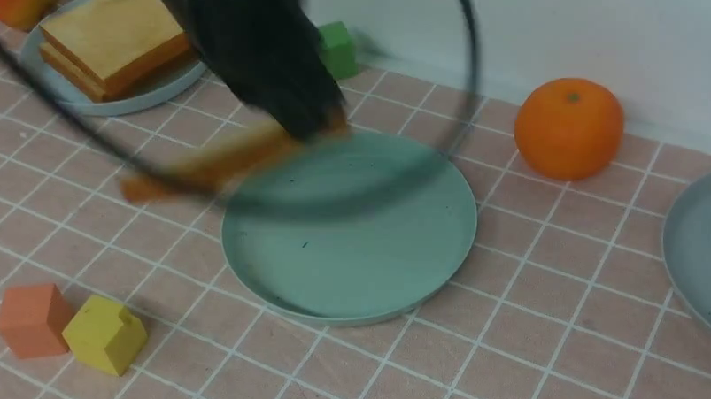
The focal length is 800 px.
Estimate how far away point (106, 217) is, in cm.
64.4
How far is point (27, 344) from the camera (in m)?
0.551
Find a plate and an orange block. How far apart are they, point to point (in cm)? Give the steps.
Plate: pixel (340, 271), depth ≈ 60.2 cm
Orange block: pixel (37, 312), depth ≈ 54.5 cm
Difference in the image plane ≈ 20.8 cm
Depth difference = 60.2 - 54.5 = 5.7 cm
Straight-line distance = √(difference in the image plane² + depth difference²) = √(20.8² + 5.7²) = 21.6 cm
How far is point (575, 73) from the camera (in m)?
0.676
